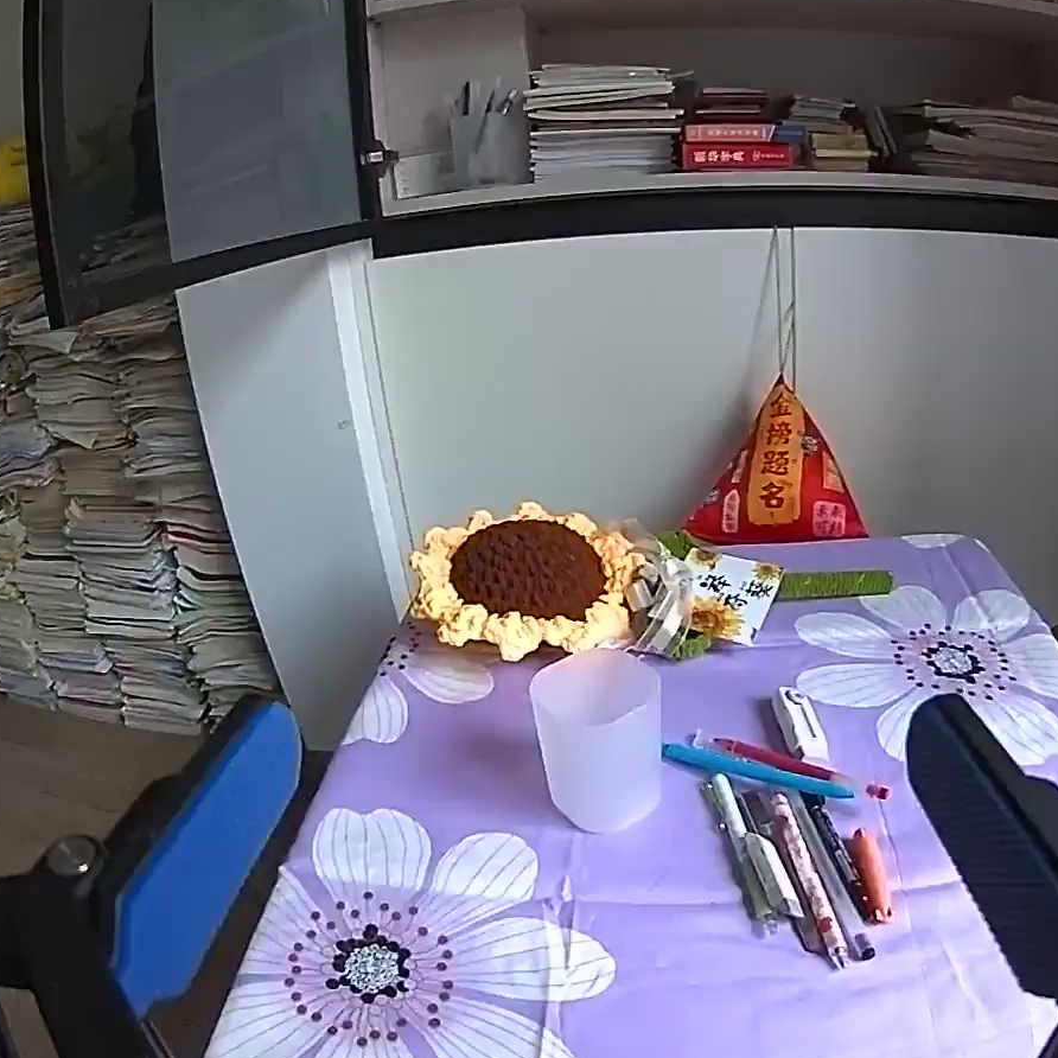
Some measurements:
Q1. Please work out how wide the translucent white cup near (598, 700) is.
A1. Something like 71 mm.

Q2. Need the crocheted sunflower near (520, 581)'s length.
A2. Around 194 mm long.

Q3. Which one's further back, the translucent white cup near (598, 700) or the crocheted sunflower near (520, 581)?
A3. That would be the crocheted sunflower.

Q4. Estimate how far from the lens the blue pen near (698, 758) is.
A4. The depth is 468 mm.

